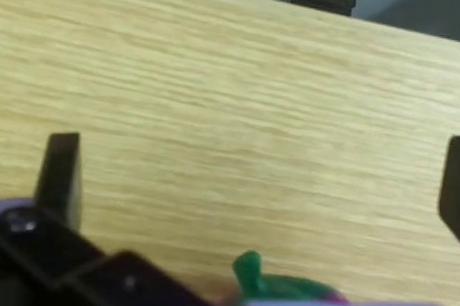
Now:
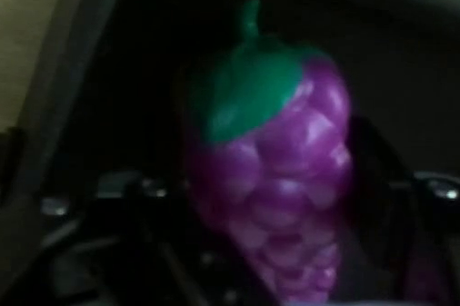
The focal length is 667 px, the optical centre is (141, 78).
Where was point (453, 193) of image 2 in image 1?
on the gripper
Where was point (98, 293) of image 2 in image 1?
on the gripper
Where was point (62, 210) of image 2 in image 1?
on the gripper
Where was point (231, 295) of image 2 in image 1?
on the gripper
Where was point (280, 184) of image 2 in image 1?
out of view
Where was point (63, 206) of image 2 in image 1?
on the gripper
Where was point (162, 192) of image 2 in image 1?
on the gripper
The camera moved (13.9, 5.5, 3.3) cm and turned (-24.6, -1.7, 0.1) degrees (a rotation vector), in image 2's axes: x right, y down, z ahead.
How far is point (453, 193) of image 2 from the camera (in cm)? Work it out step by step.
Match in image 1: it moves with the camera, so can't triangulate
Depth ≈ 12.5 cm
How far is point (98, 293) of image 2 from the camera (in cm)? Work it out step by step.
Match in image 1: it moves with the camera, so can't triangulate
Depth ≈ 11.9 cm
